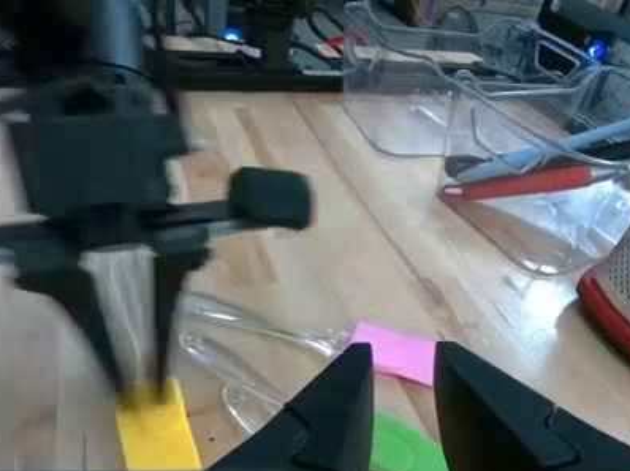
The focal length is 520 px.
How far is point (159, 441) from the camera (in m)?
0.239
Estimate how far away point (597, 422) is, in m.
0.310
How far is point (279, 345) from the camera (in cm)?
31.2
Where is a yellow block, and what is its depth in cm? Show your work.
Position in the image: (152, 421)
Edges: (121, 438), (187, 423)
Apparent span = √((187 - 121)² + (438 - 423)²) = 68 px
True span ≈ 3.0 cm
Distance = focal length · true span / apparent span = 520 · 3.0 / 68 = 22.9 cm
